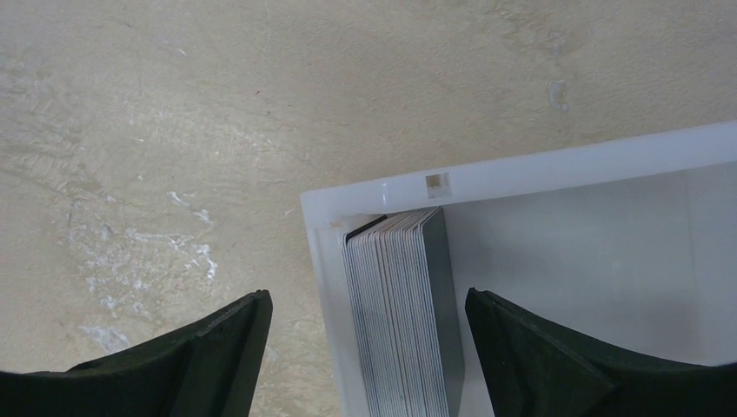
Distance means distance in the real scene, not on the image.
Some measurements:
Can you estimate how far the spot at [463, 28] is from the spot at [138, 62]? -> 164mm or so.
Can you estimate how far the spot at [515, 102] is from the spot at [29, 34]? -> 251mm or so.
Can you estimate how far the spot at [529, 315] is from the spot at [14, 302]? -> 276mm or so.
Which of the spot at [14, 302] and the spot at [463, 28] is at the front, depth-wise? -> The spot at [463, 28] is closer to the camera.
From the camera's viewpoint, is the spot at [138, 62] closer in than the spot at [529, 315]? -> no
